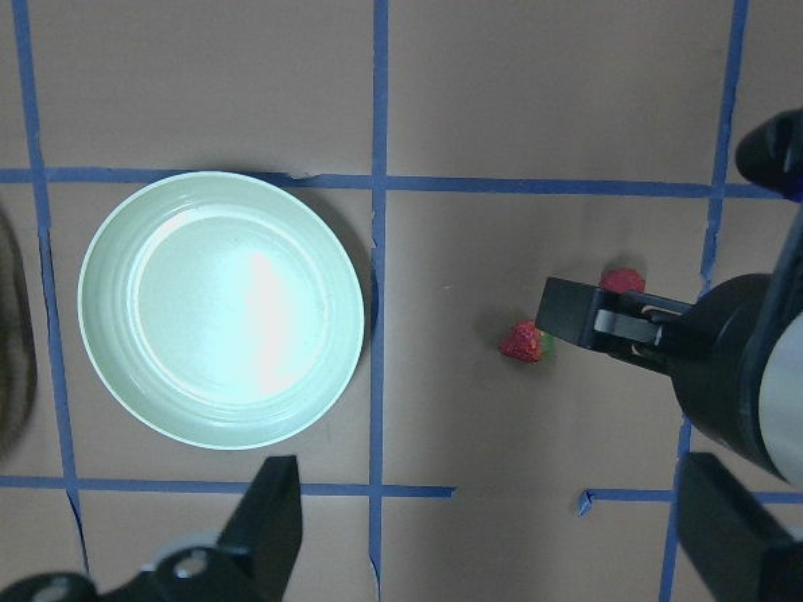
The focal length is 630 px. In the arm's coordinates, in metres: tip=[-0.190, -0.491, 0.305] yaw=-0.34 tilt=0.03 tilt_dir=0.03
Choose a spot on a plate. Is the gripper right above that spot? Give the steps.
Plate: at (222, 313)
Spot straight below the gripper: (456, 292)
Error right in the picture ≈ -0.167 m
Error up in the picture ≈ -0.010 m
Picture right, in the arm's axes = (cos(yaw), sin(yaw)) = (cos(-0.34), sin(-0.34)) = (0.943, -0.333)
Picture up, in the arm's axes = (-sin(yaw), cos(yaw)) = (0.333, 0.943)
Move = error right × picture right + error up × picture up = -0.167 × (0.943, -0.333) + (-0.010) × (0.333, 0.943) = (-0.161, 0.046) m
Goal = tip + move = (-0.190, -0.491) + (-0.161, 0.046) = (-0.351, -0.445) m
Distance to move = √((-0.161)² + 0.046²) = 0.167 m
Lined up (within 0.02 m)? 0.167 ≥ 0.02, so no
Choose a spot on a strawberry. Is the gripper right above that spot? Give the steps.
Strawberry: at (526, 344)
Spot straight below the gripper: (456, 292)
Error right in the picture ≈ 0.048 m
Error up in the picture ≈ -0.033 m
Picture right, in the arm's axes = (cos(yaw), sin(yaw)) = (cos(-0.34), sin(-0.34)) = (0.943, -0.333)
Picture up, in the arm's axes = (-sin(yaw), cos(yaw)) = (0.333, 0.943)
Move = error right × picture right + error up × picture up = 0.048 × (0.943, -0.333) + (-0.033) × (0.333, 0.943) = (0.034, -0.047) m
Goal = tip + move = (-0.190, -0.491) + (0.034, -0.047) = (-0.156, -0.538) m
Distance to move = √(0.034² + (-0.047)²) = 0.058 m
Lined up (within 0.02 m)? 0.058 ≥ 0.02, so no
